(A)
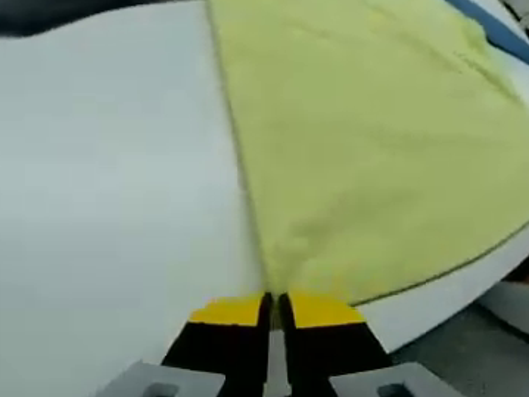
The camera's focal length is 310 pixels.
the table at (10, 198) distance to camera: 11.9 centimeters
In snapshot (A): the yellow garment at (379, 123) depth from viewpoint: 19.1 centimeters
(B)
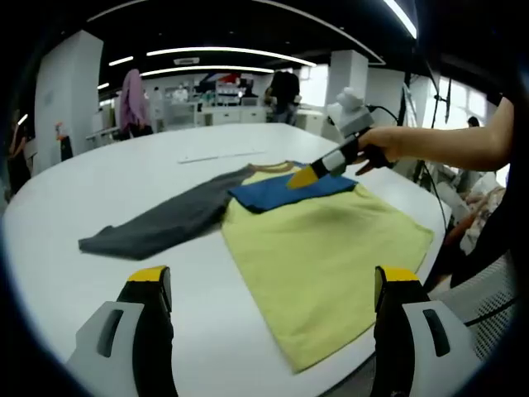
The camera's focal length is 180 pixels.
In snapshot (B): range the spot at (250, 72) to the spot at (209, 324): 713.3 centimeters
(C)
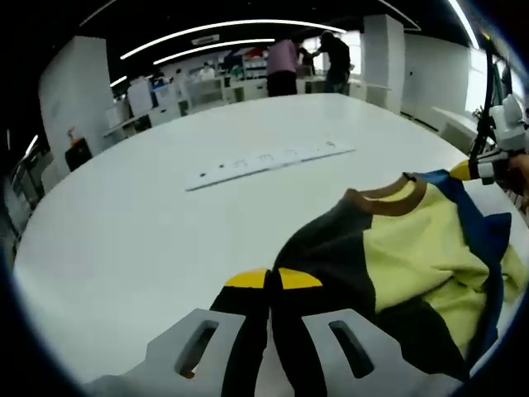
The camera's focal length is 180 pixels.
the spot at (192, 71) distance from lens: 415.0 centimeters
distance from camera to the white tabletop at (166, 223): 19.5 centimeters
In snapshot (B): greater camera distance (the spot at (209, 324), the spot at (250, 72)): the spot at (250, 72)
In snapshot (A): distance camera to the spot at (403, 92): 21.0 centimeters
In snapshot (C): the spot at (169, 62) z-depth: 368.7 centimeters
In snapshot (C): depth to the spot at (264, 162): 28.2 centimeters
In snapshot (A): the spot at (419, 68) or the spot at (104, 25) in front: the spot at (104, 25)
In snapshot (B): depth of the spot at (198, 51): 391.4 centimeters
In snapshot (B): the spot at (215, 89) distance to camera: 504.3 centimeters
